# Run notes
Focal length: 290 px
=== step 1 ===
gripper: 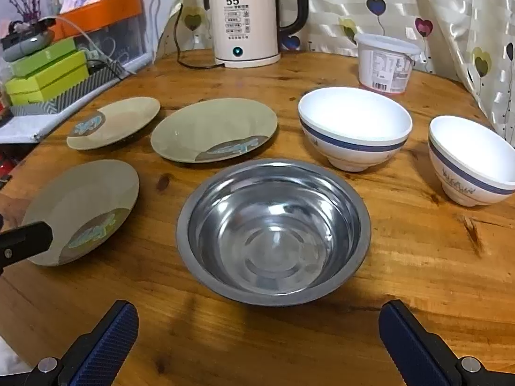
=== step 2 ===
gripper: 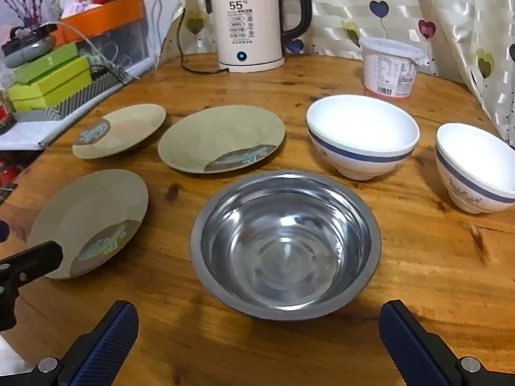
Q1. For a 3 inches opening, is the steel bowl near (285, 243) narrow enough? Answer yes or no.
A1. no

